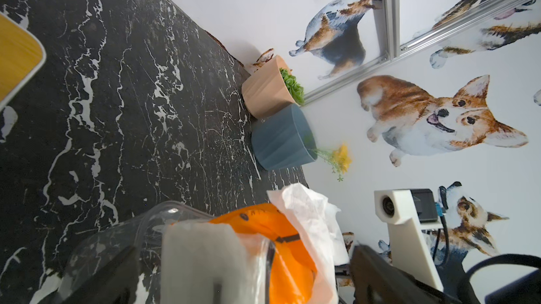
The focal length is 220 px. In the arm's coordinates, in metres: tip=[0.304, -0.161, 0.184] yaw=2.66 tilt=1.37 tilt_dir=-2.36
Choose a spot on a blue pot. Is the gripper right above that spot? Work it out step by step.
Blue pot: pixel (283, 140)
Spot straight below the gripper: (61, 295)
Offset right in the image ~ 0.253 m
Offset up in the image ~ 0.279 m
Image right, in the arm's axes = (cos(yaw), sin(yaw)) = (cos(2.66), sin(2.66)) = (-0.886, 0.463)
Image up, in the arm's axes = (-sin(yaw), cos(yaw)) = (-0.463, -0.886)
Move = offset right * image right + offset up * image up = 0.253 * (-0.886, 0.463) + 0.279 * (-0.463, -0.886) = (-0.353, -0.130) m
New position = tip + move = (0.304, -0.161) + (-0.353, -0.130) = (-0.049, -0.291) m
Length of the move = sqrt((-0.353)**2 + (-0.130)**2) = 0.376 m
Lined up (within 0.02 m)? 0.376 >= 0.02, so no
